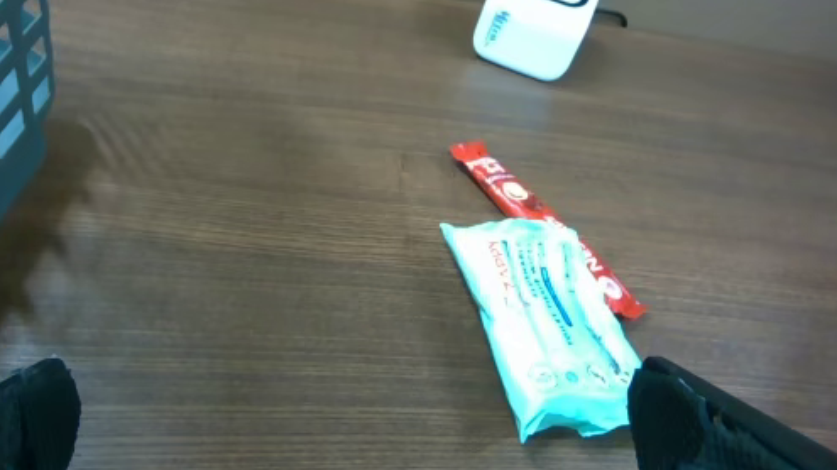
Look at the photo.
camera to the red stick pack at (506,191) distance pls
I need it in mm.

356 mm.

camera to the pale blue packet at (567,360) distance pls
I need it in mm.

253 mm.

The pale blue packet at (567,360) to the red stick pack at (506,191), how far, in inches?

5.1 in.

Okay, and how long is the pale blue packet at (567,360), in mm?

116 mm.

